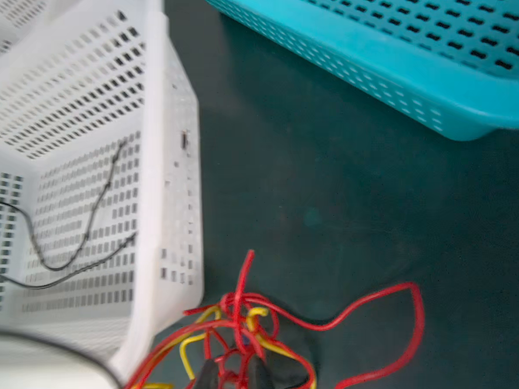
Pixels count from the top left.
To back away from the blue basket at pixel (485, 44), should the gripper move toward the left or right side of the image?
left
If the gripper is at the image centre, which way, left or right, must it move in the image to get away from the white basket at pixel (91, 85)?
right
